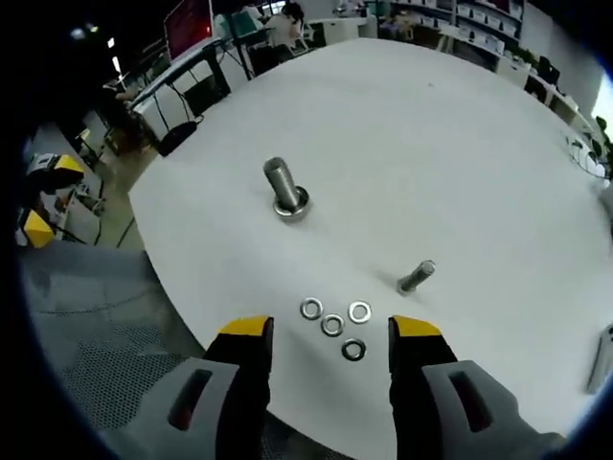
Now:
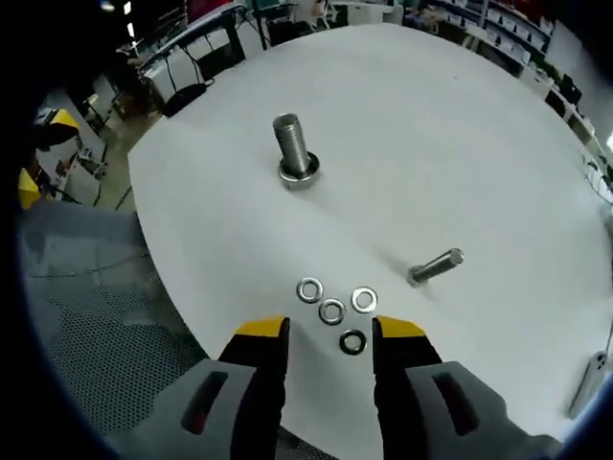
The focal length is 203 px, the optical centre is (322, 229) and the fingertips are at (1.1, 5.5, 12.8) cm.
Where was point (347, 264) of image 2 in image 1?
[341, 282]
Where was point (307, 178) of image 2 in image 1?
[300, 211]
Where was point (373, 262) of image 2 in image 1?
[364, 277]
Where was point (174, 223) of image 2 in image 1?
[183, 258]
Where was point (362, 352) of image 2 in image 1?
[362, 358]
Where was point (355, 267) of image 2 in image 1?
[350, 284]
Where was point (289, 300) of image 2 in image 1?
[295, 319]
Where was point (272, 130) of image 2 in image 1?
[263, 173]
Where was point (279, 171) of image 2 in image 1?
[274, 206]
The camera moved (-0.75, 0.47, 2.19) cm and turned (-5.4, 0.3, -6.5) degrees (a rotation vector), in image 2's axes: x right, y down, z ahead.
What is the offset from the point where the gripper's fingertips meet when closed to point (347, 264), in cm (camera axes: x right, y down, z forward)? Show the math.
Same point in image 1: (341, 282)
Lens distortion: small
With the camera's turn undone = (341, 282) rotated by (5.4, -0.3, 6.5) degrees = (335, 264)
Disparity in x = 335 - 347 = -12 px
Pixels from centre = 335 - 322 = 13 px
Depth = (focal length * move right - pixels from centre * move ahead) / disparity = (203 * (-0.75) - 13 * 2.19) / (-12) = (-152.25 - 28.47) / (-12) = -180.72 / (-12) = 15.1 cm
Right of the camera = (x - centre x) * depth / focal length = (347 - 322) * 15.1 / 203 = 1.9 cm
Down from the camera = (y - centre y) * depth / focal length = (264 - 229) * 15.1 / 203 = 2.6 cm
From the fingertips = (right, down, depth) - fingertips = (1.9, 2.6, 15.1) - (1.1, 5.5, 12.8) = (0.8, -2.9, 2.3) cm
Between the fingers? no
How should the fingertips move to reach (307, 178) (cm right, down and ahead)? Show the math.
Same point in image 1: (300, 211)
Lens distortion: too large to triangulate
Depth ≈ 16.4 cm
Right of the camera = (x - centre x) * depth / focal length = (307 - 322) * 16.4 / 203 = -1.2 cm
Down from the camera = (y - centre y) * depth / focal length = (178 - 229) * 16.4 / 203 = -4.1 cm
From the fingertips = (right, down, depth) - fingertips = (-1.2, -4.1, 16.4) - (1.1, 5.5, 12.8) = (-2.3, -9.6, 3.6) cm
Between the fingers? no
